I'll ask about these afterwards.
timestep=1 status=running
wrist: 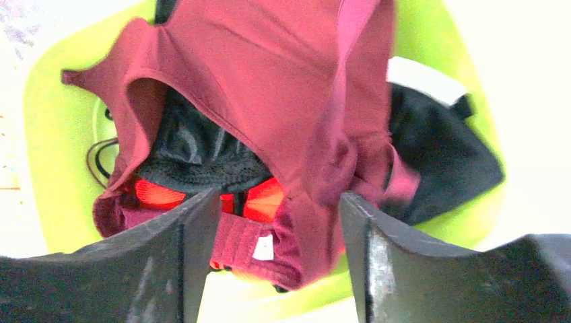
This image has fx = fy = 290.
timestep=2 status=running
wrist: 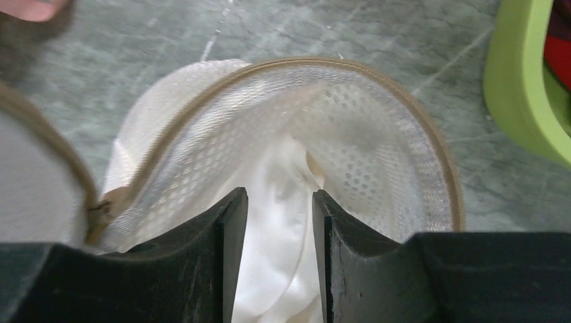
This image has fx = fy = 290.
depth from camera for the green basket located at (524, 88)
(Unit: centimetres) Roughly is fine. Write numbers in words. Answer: Fourteen centimetres
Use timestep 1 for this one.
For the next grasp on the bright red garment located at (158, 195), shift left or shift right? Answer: Left
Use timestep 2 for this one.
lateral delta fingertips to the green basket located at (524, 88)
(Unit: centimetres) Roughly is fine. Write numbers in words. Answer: Right: twelve centimetres
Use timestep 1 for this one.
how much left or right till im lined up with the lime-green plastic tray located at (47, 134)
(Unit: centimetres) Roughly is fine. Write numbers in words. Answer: Left: twenty-one centimetres
